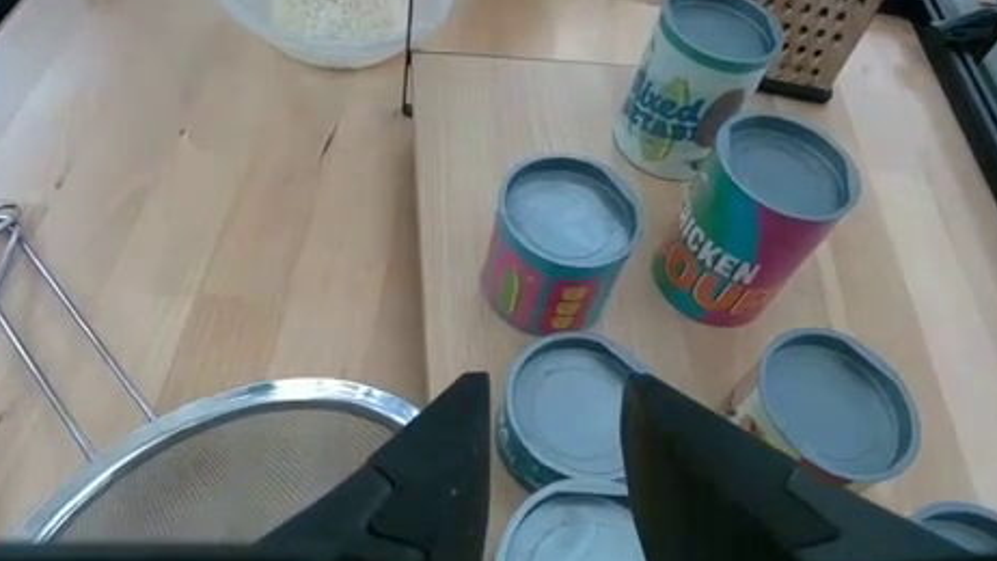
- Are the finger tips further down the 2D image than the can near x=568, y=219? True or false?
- True.
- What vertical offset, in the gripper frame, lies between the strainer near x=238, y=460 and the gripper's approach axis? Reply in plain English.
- To line the gripper up with the strainer near x=238, y=460 in its own frame, it must move 114mm down.
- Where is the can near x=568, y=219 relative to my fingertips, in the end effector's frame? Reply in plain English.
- The fingertips will meet the can near x=568, y=219 after a gripper-frame move of 25mm right, 20mm down and 215mm forward.
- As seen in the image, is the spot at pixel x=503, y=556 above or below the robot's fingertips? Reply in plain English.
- The spot at pixel x=503, y=556 appears below the robot's fingertips in the image.
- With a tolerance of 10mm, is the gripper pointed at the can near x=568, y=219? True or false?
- False.
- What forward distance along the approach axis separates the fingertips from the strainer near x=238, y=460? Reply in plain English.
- Counting only the direction the gripper points, the strainer near x=238, y=460 is ahead of the jaw tips by 163mm.
